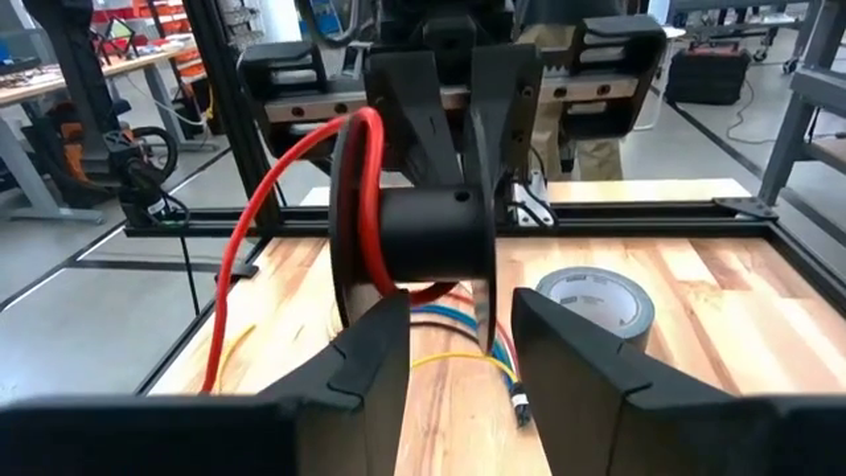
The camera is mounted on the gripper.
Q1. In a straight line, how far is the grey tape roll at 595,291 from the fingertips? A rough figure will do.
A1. approximately 0.37 m

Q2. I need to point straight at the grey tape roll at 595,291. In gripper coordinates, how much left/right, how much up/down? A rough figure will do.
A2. right by 0.17 m and down by 0.15 m

